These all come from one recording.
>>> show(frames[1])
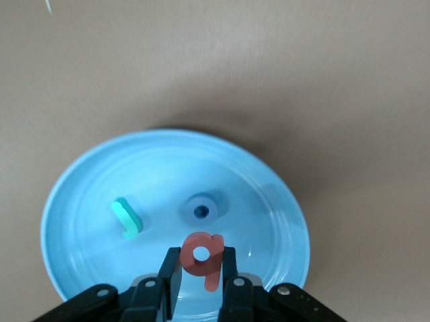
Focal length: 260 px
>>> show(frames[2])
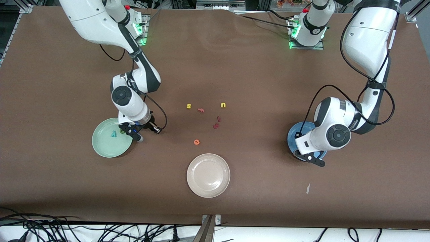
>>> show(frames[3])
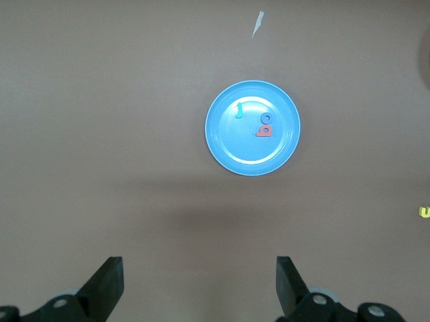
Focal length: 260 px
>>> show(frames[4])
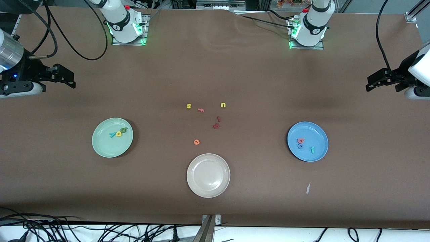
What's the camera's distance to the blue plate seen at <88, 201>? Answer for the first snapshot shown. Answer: 0.195 meters.
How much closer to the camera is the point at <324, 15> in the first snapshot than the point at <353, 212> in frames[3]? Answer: 0.424 meters.
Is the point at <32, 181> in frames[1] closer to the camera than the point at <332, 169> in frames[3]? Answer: Yes.
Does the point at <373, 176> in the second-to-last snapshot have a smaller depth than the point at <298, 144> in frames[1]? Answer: No.
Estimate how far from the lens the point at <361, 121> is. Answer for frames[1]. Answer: 0.187 meters.
